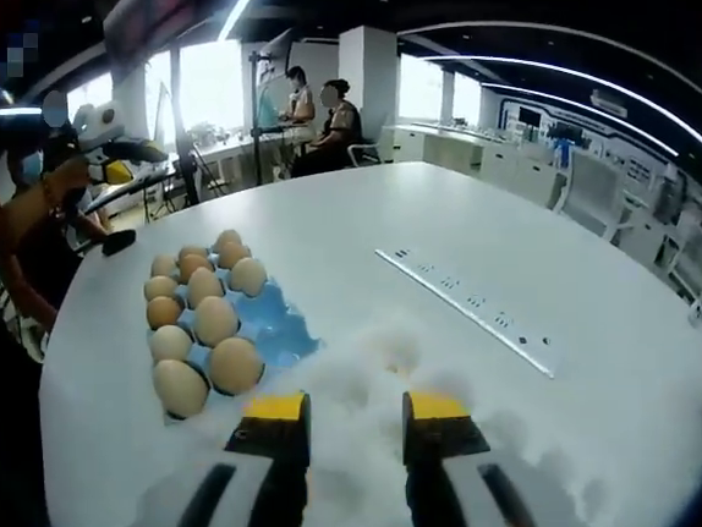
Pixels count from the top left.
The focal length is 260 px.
(1) Estimate depth: the point at (513, 318).
A) 0.24 m
B) 0.40 m
C) 0.65 m
Solution: A
(2) Checking: how far is the point at (270, 83) from my camera right now?
A) 2.45 m
B) 1.38 m
C) 4.37 m
D) 7.79 m
Solution: B
(3) Determine whether the point at (415, 128) is located at a distance greater than 1 m from the camera.
A) No
B) Yes
Solution: B
(4) The point at (164, 303) — depth?
A) 0.30 m
B) 0.19 m
C) 0.74 m
D) 0.47 m
Solution: B
